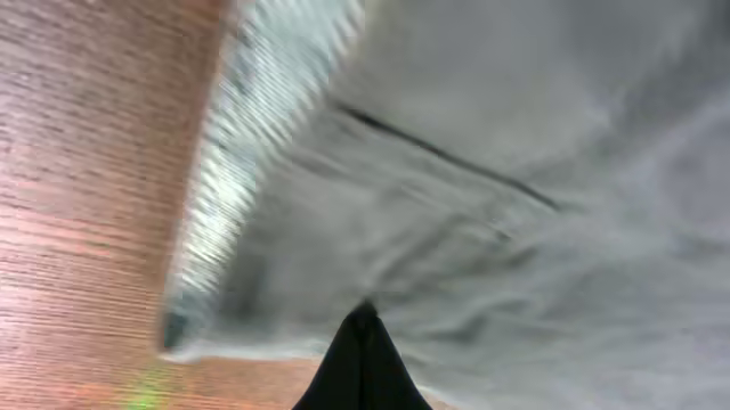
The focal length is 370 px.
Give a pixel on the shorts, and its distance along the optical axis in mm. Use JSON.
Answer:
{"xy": [479, 205], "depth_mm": 99}

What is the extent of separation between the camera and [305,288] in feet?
0.335

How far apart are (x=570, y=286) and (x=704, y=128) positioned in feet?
0.196

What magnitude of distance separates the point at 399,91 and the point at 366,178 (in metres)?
0.021

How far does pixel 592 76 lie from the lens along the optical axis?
0.085 meters

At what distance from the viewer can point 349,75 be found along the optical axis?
0.244ft

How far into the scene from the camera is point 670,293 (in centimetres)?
14.1

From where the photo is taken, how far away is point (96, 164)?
73 millimetres

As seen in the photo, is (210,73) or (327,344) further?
(327,344)

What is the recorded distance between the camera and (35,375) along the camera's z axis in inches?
3.93

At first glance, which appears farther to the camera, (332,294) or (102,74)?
(332,294)

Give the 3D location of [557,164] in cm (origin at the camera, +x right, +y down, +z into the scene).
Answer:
(5.0, -1.1, 9.7)

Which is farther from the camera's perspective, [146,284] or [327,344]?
[327,344]

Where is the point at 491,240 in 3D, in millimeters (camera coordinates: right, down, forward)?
(36, 10, 107)

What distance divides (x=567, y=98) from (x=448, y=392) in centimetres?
11.7

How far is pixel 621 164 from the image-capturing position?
101mm

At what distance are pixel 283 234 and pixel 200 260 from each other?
0.070 feet

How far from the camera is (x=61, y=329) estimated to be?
0.093 metres
